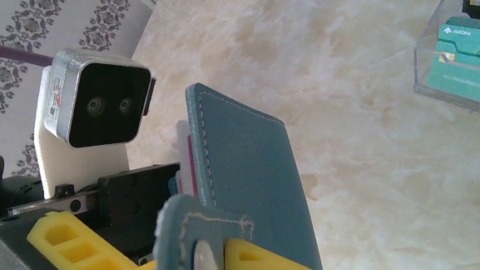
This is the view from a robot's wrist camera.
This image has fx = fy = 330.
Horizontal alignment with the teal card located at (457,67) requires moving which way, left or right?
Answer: right
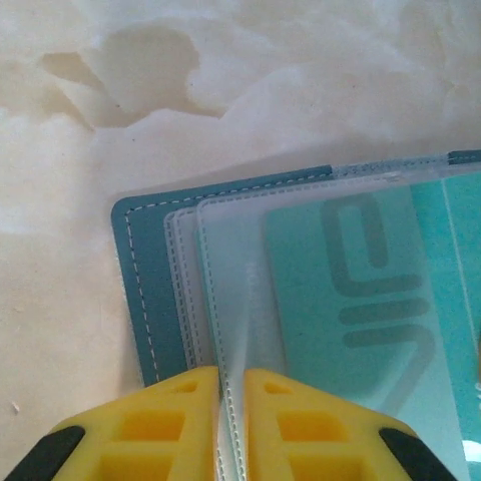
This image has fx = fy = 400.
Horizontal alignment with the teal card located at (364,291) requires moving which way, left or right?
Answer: right
